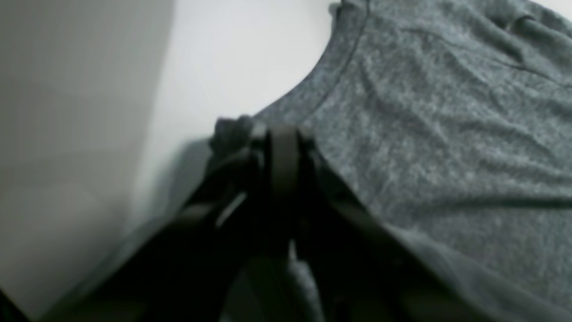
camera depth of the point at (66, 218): 128 millimetres
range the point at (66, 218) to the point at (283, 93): 123 millimetres
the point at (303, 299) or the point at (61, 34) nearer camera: the point at (303, 299)
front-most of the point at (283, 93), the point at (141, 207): the point at (141, 207)
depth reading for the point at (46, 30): 155 millimetres
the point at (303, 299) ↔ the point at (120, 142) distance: 109 millimetres
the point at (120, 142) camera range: 147 millimetres
